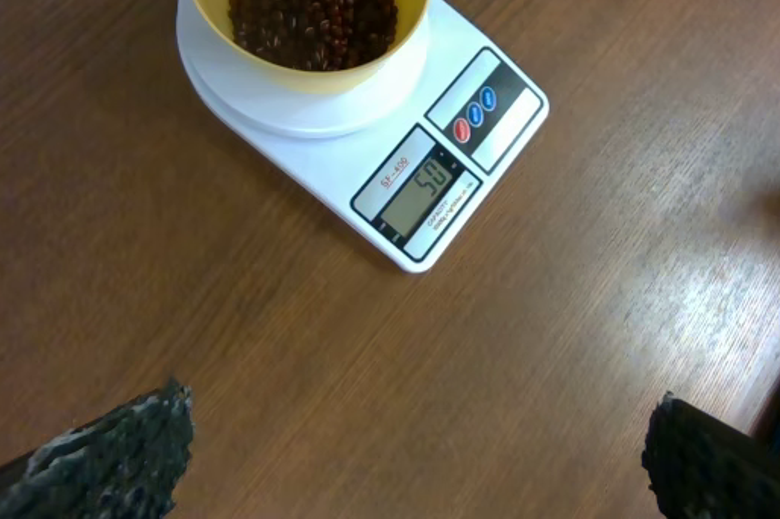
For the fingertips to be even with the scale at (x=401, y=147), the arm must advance 224mm.
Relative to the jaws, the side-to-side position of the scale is 15mm to the left.
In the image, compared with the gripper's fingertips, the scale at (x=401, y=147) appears higher.
